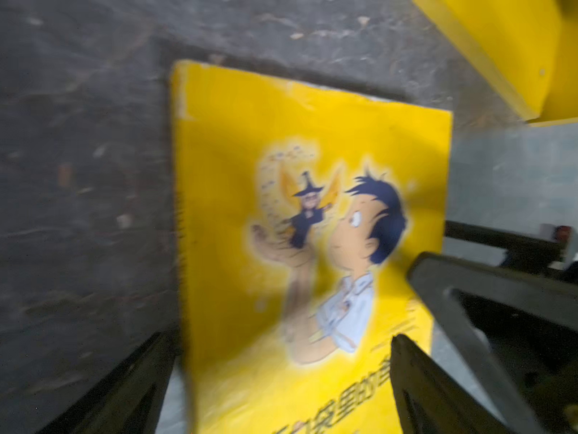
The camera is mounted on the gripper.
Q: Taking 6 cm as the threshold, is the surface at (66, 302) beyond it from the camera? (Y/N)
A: Y
